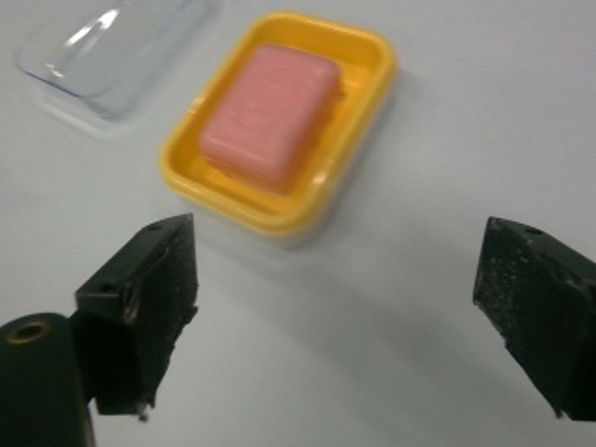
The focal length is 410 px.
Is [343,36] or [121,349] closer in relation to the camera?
[121,349]

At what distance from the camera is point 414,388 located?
0.610 ft

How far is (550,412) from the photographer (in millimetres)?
174

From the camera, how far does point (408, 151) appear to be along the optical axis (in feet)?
0.764

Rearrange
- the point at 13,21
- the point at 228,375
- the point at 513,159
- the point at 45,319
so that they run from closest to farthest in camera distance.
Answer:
1. the point at 45,319
2. the point at 228,375
3. the point at 513,159
4. the point at 13,21

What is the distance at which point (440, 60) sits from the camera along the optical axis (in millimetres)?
254

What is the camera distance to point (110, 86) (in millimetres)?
289

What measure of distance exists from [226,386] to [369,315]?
0.079 metres

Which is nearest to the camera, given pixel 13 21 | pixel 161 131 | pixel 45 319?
pixel 45 319

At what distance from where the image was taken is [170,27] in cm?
30.4

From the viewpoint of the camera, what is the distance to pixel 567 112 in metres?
0.227

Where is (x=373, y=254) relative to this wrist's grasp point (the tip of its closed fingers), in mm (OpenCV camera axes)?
(31, 10, 100)

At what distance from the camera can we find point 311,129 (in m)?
0.207

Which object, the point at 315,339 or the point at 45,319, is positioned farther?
the point at 315,339

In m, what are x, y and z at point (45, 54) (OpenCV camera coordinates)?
(-0.198, -0.133, 0.314)

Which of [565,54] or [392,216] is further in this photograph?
[565,54]

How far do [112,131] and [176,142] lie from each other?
0.084 metres

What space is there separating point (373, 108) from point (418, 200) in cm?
5.5

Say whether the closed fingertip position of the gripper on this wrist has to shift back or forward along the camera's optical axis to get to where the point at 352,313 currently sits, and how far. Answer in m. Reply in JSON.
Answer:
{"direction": "forward", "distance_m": 0.090}

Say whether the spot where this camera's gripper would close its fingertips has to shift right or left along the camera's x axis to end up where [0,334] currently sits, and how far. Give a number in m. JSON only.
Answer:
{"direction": "left", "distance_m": 0.056}

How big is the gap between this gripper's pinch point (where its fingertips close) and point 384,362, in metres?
0.105

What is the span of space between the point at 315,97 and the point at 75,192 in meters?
0.167

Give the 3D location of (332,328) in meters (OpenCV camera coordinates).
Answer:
(0.017, 0.052, 0.202)

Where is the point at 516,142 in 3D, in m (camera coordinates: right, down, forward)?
(0.122, -0.045, 0.225)

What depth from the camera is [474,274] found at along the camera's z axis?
20.1 cm

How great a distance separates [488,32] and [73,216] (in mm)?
287

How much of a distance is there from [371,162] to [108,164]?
0.169m
